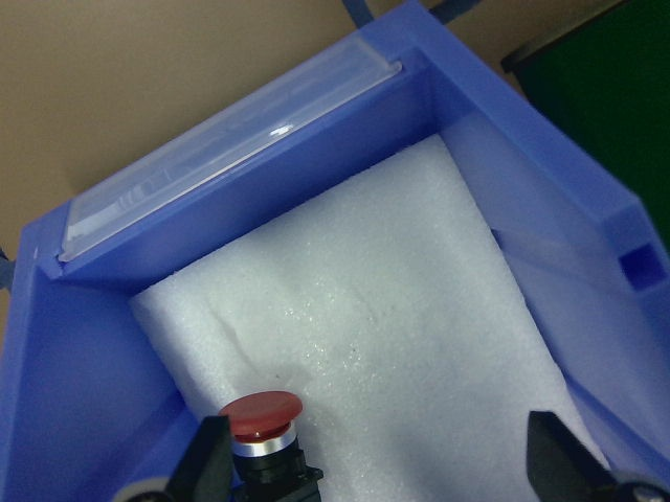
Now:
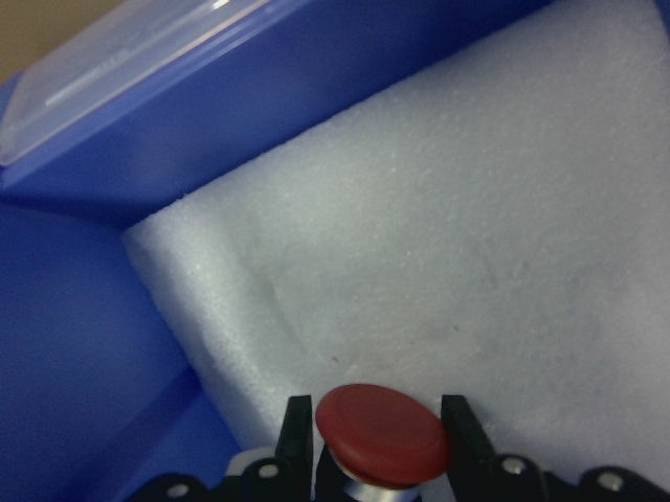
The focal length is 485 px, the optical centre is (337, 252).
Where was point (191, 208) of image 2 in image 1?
[178, 280]
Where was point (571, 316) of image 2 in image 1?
[423, 338]
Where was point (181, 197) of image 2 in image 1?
[172, 273]
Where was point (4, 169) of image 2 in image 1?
[66, 264]
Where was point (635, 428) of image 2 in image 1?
[471, 409]
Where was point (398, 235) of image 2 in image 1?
[314, 293]
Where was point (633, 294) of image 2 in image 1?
[459, 323]
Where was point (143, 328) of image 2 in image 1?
[146, 363]
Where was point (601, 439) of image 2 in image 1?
[451, 419]
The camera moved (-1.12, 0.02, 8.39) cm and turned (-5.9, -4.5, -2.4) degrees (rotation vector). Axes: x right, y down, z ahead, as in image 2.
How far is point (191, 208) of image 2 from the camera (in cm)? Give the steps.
Same point in image 1: (178, 280)
Lens distortion: small
With the camera's turn undone = (178, 280) rotated by (5.9, 4.5, 2.4) degrees = (219, 224)
Shift in x = 219 − 191 = 28 px
Pixels from centre = 219 − 337 = -118 px
Depth = (focal length × move right − pixels from centre × move ahead) ÷ shift = (485 × (-1.12) − (-118) × 8.39) ÷ 28 = (-543.2 − (-990.02)) ÷ 28 = 446.82 ÷ 28 = 16.0 cm
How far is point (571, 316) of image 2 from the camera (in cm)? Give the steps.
Same point in image 1: (423, 338)
Lens distortion: small
With the camera's turn undone = (423, 338) rotated by (5.9, 4.5, 2.4) degrees = (459, 293)
Shift in x = 459 − 571 = -112 px
Pixels from centre = 459 − 337 = 122 px
Depth = (focal length × move right − pixels from centre × move ahead) ÷ shift = (485 × (-1.12) − 122 × 8.39) ÷ (-112) = (-543.2 − 1023.58) ÷ (-112) = -1566.78 ÷ (-112) = 14.0 cm
